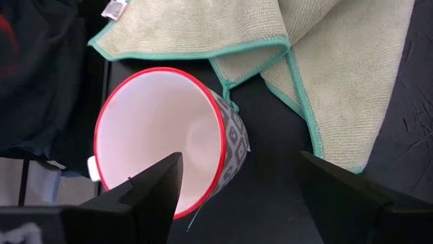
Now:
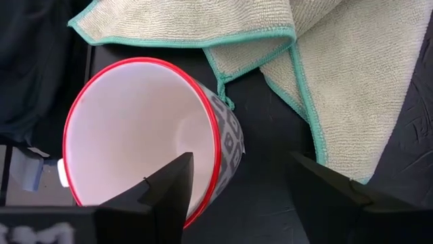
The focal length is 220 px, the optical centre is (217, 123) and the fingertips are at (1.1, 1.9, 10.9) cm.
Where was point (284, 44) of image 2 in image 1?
[280, 51]
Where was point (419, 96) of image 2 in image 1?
[407, 93]
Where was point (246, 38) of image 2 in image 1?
[246, 48]
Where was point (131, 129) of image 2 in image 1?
[149, 131]
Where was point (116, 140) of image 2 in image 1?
[137, 141]
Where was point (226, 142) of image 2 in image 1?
[230, 134]
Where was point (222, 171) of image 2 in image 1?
[229, 157]
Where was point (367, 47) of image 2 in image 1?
[356, 51]
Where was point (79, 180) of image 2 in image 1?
[108, 174]
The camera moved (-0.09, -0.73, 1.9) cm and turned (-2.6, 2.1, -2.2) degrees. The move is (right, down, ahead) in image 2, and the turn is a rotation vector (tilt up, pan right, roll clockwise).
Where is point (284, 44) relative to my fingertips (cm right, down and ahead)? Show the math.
Same point in image 1: (280, 51)
Lens distortion: small
With the camera's turn undone = (280, 51) rotated by (2.6, -2.1, 2.2) degrees = (275, 43)
Parallax in x = 275 − 284 = -9 px, too small to triangulate
Estimated depth ≈ 15.3 cm
Right of the camera = (x − centre x) × depth / focal length = (284 − 217) × 15.3 / 220 = 4.7 cm
Down from the camera = (y − centre y) × depth / focal length = (44 − 123) × 15.3 / 220 = -5.5 cm
From the fingertips = (right, down, depth) − fingertips = (4.7, -5.5, 15.3) − (1.1, 1.9, 10.9) = (3.6, -7.4, 4.4) cm
Would closing now pinch that exact spot? no
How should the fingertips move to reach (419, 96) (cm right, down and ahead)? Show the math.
Same point in image 1: (407, 93)
Lens distortion: small
With the camera's turn undone = (407, 93) rotated by (2.6, -2.1, 2.2) degrees = (396, 91)
Parallax in x = 396 − 419 = -23 px
Pixels from centre = 396 − 217 = 179 px
Depth = (focal length × move right − pixels from centre × move ahead) / parallax = (220 × (-0.09) − 179 × 1.9) / (-23) = (-19.8 − 340.1) / (-23) = -359.9 / (-23) = 15.6 cm
Right of the camera ≈ 14.5 cm
Down from the camera ≈ -2.0 cm
From the fingertips = (right, down, depth) − fingertips = (14.5, -2.0, 15.6) − (1.1, 1.9, 10.9) = (13.4, -3.9, 4.7) cm
Would closing now pinch that exact spot? no
